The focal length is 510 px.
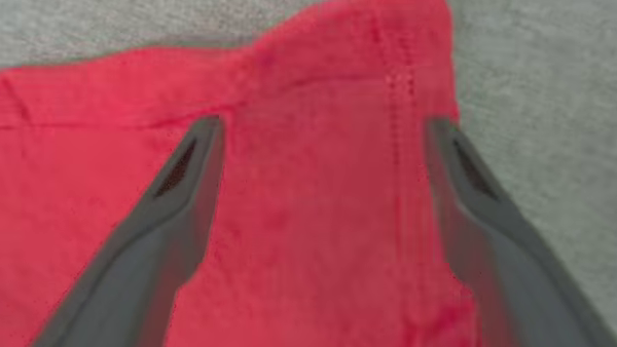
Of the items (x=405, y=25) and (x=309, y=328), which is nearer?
(x=405, y=25)

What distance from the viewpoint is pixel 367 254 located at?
0.458 feet

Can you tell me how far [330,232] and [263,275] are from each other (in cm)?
2.3

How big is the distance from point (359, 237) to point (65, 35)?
94 mm

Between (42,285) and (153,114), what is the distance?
0.195 feet

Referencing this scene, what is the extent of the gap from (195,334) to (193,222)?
7.4 centimetres

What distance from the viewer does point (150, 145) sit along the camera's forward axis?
13.2 cm

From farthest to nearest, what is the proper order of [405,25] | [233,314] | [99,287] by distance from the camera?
[233,314] > [405,25] > [99,287]

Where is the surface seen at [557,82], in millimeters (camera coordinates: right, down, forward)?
(63, -23, 125)

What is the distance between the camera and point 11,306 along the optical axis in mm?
147

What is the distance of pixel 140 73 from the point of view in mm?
127

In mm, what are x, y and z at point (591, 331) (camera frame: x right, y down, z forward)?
(37, 20, 67)

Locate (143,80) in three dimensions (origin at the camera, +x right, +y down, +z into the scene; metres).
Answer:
(-0.042, -0.024, 0.127)

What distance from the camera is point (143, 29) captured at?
0.413ft

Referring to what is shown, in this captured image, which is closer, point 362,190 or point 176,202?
point 176,202

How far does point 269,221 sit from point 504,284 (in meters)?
0.075

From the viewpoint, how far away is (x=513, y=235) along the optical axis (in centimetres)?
7.9

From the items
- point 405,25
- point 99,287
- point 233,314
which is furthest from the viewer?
point 233,314

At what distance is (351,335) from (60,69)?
0.107 m

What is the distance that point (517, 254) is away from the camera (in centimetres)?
7.7

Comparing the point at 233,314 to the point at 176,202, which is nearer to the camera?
the point at 176,202

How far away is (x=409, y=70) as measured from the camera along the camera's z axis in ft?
0.405

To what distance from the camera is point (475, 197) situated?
0.282 feet
